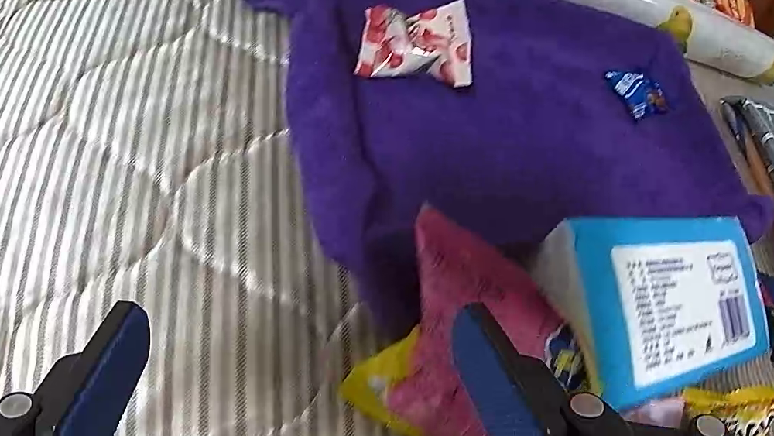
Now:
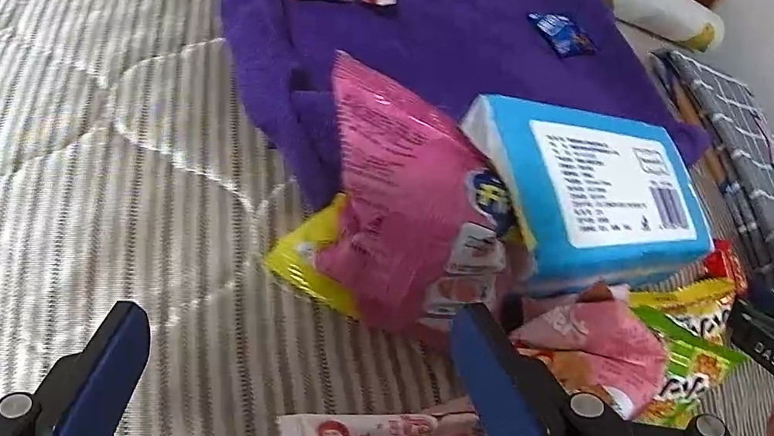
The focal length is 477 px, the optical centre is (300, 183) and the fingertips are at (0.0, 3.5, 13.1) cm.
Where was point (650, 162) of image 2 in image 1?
[721, 268]
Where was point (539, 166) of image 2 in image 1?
[616, 305]
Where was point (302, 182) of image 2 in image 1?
[376, 305]
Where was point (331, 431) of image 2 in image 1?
out of view
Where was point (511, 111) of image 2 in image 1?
[593, 239]
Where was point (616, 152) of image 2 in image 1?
[690, 266]
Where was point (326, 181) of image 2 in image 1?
[400, 304]
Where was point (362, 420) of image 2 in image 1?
out of view
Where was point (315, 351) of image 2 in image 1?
out of view
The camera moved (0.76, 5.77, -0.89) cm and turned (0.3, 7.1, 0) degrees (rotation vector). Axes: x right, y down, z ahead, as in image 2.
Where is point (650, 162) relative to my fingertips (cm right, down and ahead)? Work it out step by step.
Same point in image 1: (721, 268)
Lens distortion: too large to triangulate
Estimated depth: about 21.0 cm
Right of the camera: about 19.2 cm
Down from the camera: about -1.2 cm
From the fingertips = (right, down, depth) - fingertips = (19.2, -1.2, 21.0) - (0.0, 3.5, 13.1) = (19.2, -4.7, 7.9) cm
Between the fingers? no
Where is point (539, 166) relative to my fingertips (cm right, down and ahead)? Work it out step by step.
Same point in image 1: (616, 305)
Lens distortion: too large to triangulate
Estimated depth: about 18.5 cm
Right of the camera: about 10.2 cm
Down from the camera: about -0.7 cm
From the fingertips = (right, down, depth) - fingertips = (10.2, -0.7, 18.5) - (0.0, 3.5, 13.1) = (10.2, -4.2, 5.4) cm
Between the fingers? no
